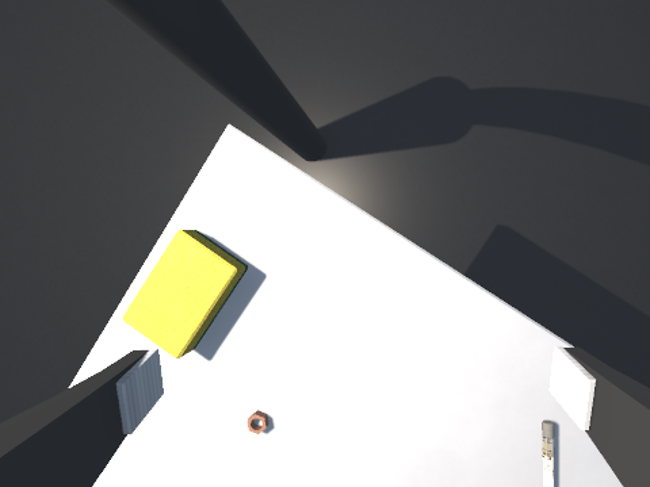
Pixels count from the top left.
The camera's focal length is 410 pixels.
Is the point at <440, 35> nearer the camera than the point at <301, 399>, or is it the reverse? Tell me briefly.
The point at <301, 399>.

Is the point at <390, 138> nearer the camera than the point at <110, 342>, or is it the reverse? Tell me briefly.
The point at <110, 342>.

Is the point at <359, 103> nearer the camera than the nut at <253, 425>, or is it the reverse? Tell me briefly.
The nut at <253, 425>.

